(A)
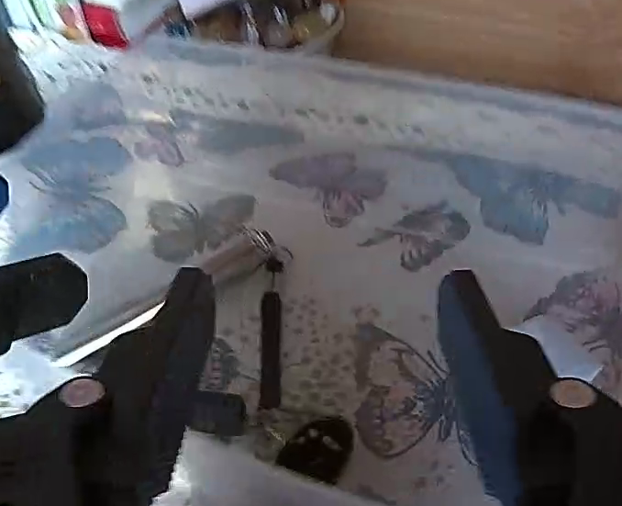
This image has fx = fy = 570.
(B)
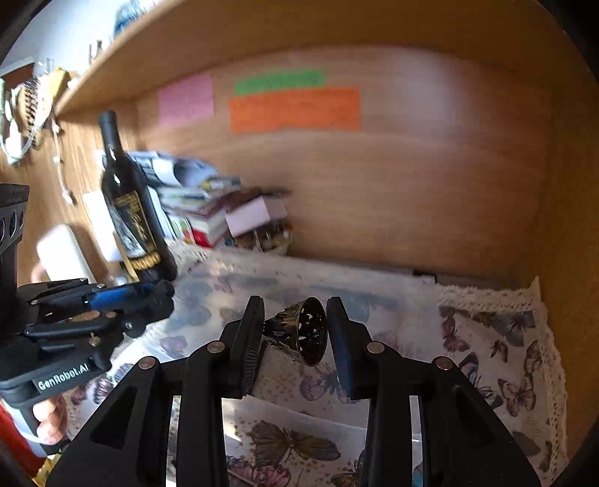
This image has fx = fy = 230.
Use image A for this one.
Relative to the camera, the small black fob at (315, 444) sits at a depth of 192 mm.
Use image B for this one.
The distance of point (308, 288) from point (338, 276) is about 47 mm.
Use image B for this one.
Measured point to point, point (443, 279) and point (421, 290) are 50 mm apart.
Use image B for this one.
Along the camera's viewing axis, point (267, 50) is 233 mm out.
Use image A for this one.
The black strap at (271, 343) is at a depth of 219 mm.
